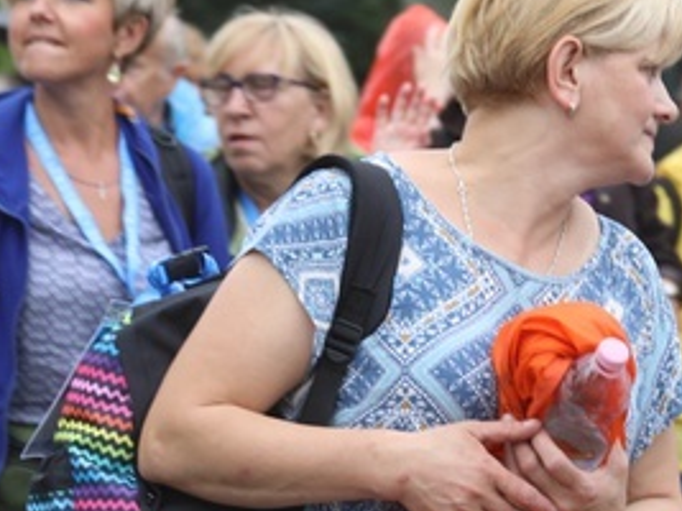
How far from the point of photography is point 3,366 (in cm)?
490

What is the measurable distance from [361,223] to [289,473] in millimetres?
318

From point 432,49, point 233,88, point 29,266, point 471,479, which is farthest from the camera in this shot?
point 432,49

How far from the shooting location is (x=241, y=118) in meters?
6.16

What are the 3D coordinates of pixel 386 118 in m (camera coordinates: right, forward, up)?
(0.13, 7.77, 0.37)

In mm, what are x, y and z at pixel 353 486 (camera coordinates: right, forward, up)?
(15, 3312, -270)

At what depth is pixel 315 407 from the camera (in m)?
3.40

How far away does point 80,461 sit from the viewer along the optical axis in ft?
11.5

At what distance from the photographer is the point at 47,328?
4950 millimetres

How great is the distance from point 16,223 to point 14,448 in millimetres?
391

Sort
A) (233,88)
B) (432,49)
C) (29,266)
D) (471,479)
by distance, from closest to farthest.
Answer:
(471,479)
(29,266)
(233,88)
(432,49)

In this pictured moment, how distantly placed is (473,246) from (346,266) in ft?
0.59

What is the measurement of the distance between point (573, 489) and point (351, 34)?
27.5 metres

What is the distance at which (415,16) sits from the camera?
800cm

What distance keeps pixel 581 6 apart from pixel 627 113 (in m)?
0.15

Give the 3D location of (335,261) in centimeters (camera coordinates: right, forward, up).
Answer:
(-1, 340, -1)

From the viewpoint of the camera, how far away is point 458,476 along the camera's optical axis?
3260mm

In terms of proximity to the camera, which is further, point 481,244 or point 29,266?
point 29,266

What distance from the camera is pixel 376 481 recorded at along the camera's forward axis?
330 centimetres

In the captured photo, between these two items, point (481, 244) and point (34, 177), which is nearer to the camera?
point (481, 244)

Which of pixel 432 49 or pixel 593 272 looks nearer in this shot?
pixel 593 272

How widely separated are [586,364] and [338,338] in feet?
1.06

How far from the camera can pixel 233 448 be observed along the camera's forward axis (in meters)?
3.34
